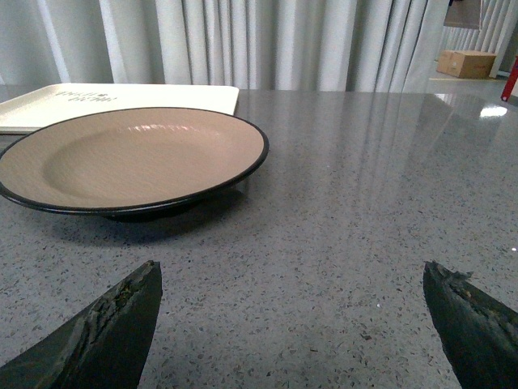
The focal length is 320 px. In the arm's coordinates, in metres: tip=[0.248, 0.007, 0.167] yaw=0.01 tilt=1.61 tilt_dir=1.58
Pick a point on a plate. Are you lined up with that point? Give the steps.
Plate: pixel (137, 160)
Spot straight below the gripper: below the picture
Gap right in the picture ≈ -0.128 m
Gap up in the picture ≈ 0.220 m
Picture right, in the arm's axes = (cos(yaw), sin(yaw)) = (cos(0.01), sin(0.01)) = (1.000, 0.010)
Picture up, in the arm's axes = (-sin(yaw), cos(yaw)) = (-0.010, 1.000)
Move = gap right × picture right + gap up × picture up = -0.128 × (1.000, 0.010) + 0.220 × (-0.010, 1.000) = (-0.130, 0.219) m
Goal = tip + move = (0.248, 0.007) + (-0.130, 0.219) = (0.118, 0.226) m
Length of the move = √((-0.130)² + 0.219²) = 0.255 m
Lined up (within 0.02 m)? 0.255 ≥ 0.02, so no
